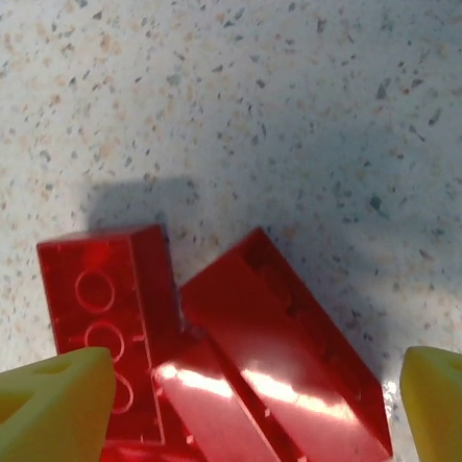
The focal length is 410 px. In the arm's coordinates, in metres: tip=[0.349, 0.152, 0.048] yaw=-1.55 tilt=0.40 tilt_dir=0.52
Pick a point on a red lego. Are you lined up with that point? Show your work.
Red lego: at (250, 300)
Spot straight below the gripper: (262, 354)
Gap right in the image ≈ -0.003 m
Gap up in the image ≈ 0.014 m
Image right, in the arm's axes = (cos(yaw), sin(yaw)) = (cos(-1.55), sin(-1.55)) = (0.021, -1.000)
Image up, in the arm's axes = (-sin(yaw), cos(yaw)) = (1.000, 0.021)
Move = gap right × image right + gap up × image up = -0.003 × (0.021, -1.000) + 0.014 × (1.000, 0.021) = (0.014, 0.003) m
Target = tip + move = (0.349, 0.152) + (0.014, 0.003) = (0.363, 0.155) m
Distance to move = √(0.014² + 0.003²) = 0.014 m
Lined up (within 0.02 m)? 0.014 < 0.02, so yes
